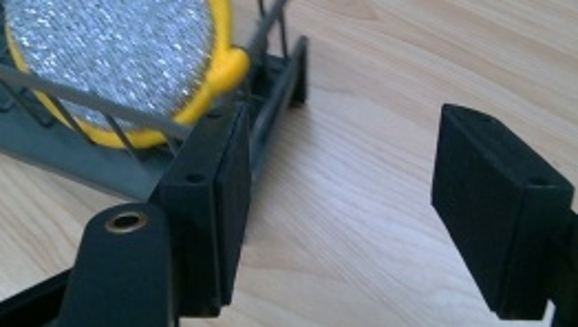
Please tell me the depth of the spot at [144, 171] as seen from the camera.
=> 25.0 cm
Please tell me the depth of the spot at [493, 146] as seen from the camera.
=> 8.5 cm
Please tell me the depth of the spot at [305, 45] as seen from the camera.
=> 24.5 cm
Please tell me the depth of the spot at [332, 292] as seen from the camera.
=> 23.2 cm
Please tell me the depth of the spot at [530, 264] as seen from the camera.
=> 7.7 cm
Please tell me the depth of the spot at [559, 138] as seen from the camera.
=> 26.3 cm
